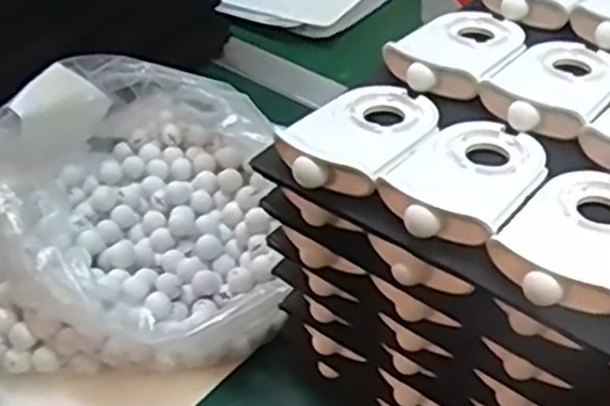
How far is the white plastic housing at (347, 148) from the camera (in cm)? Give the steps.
Edges: (295, 181), (430, 100)
Real size: about 7.6 cm
Size in the image = sqrt((430 - 295)^2 + (181 - 100)^2) = 157 px
Focal length: about 770 px
Depth = focal length * real size / size in the image = 770 * 7.6 / 157 = 37.3 cm
